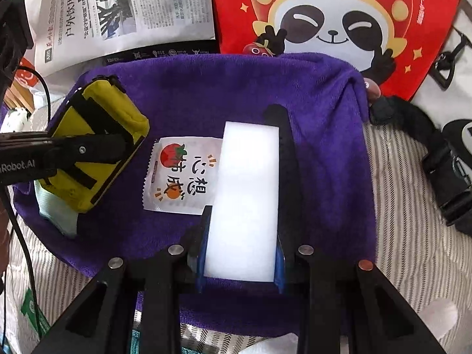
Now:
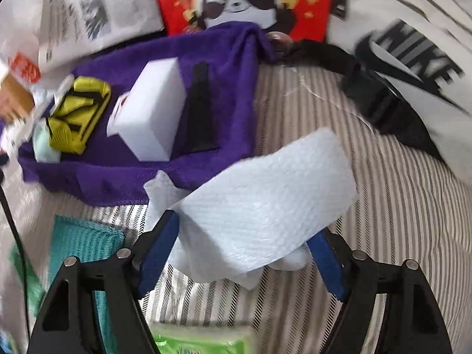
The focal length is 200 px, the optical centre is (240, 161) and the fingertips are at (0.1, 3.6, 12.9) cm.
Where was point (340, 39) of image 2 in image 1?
[430, 108]
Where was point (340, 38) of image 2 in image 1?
[432, 107]
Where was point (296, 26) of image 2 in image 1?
[390, 78]
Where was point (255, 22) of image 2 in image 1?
[351, 63]
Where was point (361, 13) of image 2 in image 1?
[464, 92]
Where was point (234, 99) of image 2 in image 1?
[329, 173]
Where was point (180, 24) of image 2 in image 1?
[244, 38]
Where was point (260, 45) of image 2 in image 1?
[357, 98]
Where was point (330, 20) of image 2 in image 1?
[426, 81]
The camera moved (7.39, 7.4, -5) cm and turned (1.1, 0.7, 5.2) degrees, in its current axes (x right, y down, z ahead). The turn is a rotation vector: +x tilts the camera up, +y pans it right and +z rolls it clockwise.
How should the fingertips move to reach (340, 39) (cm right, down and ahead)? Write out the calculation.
Match in image 1: (430, 108)
Lens distortion: too large to triangulate
Depth by eye ≈ 18.5 cm
Right of the camera ≈ 11.8 cm
Down from the camera ≈ -14.5 cm
From the fingertips = (right, down, depth) − fingertips = (11.8, -14.5, 18.5) − (0.1, 3.6, 12.9) = (11.7, -18.1, 5.6) cm
Would closing now pinch that exact spot? no
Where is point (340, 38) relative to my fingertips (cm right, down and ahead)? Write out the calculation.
Match in image 1: (432, 107)
Lens distortion: too large to triangulate
Depth by eye ≈ 18.2 cm
Right of the camera ≈ 11.8 cm
Down from the camera ≈ -14.5 cm
From the fingertips = (right, down, depth) − fingertips = (11.8, -14.5, 18.2) − (0.1, 3.6, 12.9) = (11.7, -18.1, 5.3) cm
Would closing now pinch that exact spot? no
